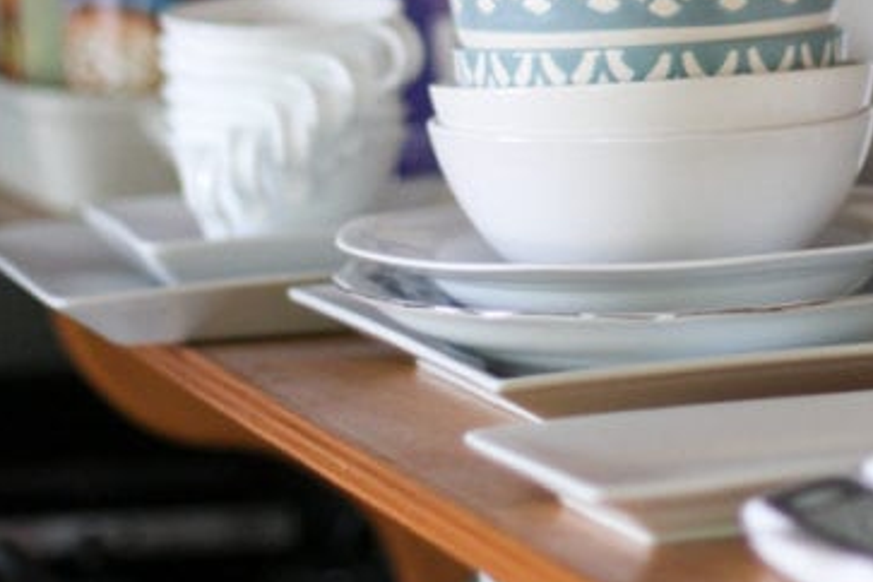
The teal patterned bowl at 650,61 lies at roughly 1.69 m from the camera.
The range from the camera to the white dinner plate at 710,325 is 1.65 m.
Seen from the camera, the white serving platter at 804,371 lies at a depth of 1.64 m.
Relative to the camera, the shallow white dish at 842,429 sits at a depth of 1.54 m.
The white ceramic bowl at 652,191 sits 1.68 m from the camera.
